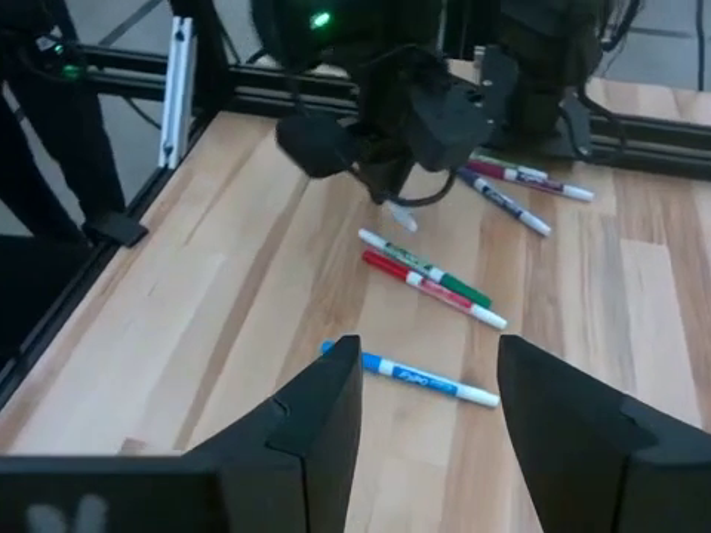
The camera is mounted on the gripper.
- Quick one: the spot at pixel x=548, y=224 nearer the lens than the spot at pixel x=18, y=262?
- Yes
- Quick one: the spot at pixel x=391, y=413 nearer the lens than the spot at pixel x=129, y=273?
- Yes
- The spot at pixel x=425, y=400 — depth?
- 34.9 centimetres
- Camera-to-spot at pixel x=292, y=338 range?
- 38.5 centimetres
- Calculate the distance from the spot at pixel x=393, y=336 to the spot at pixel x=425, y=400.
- 5.8 centimetres
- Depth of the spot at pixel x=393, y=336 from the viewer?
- 38.3 centimetres
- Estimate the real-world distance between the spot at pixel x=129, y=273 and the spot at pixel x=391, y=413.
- 25.9 centimetres
